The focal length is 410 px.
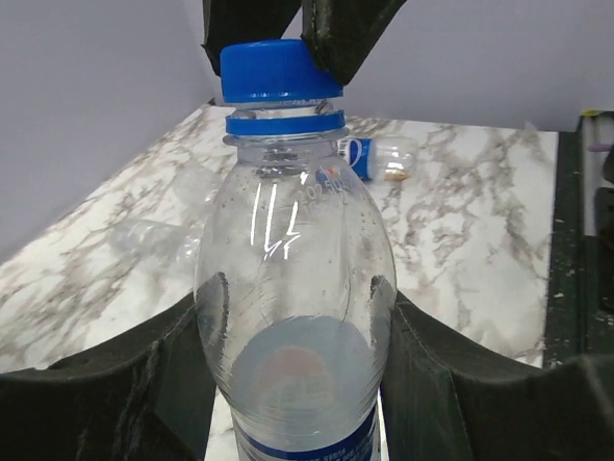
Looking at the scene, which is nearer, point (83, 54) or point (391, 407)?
point (391, 407)

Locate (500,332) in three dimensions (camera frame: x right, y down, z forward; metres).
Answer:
(0.190, 0.100, 0.392)

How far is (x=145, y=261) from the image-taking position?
1.808 ft

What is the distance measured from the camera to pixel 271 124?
9.0 centimetres

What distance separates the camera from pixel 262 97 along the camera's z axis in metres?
0.087

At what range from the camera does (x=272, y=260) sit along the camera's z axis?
93 millimetres

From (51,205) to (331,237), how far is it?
2.315ft

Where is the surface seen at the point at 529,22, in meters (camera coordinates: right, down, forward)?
(0.327, -0.306, 0.590)

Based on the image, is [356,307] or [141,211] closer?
[356,307]

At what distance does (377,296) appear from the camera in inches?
4.01

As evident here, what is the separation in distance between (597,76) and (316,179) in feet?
2.301

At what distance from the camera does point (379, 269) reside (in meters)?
0.104

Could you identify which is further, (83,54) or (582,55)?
(83,54)

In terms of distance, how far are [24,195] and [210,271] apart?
2.177 feet

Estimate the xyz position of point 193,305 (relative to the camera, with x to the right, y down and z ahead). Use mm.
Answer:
(-32, 21, 114)

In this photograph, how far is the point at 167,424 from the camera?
8.6 cm

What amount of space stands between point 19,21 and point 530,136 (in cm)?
77.0

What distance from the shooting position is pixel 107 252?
0.583 meters

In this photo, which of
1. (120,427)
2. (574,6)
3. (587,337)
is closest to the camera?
(120,427)

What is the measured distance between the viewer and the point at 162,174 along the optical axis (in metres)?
0.720

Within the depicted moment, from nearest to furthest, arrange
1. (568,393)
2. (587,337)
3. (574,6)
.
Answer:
1. (568,393)
2. (587,337)
3. (574,6)

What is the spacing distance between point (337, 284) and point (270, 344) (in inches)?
0.82

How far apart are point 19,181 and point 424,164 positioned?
0.608 metres
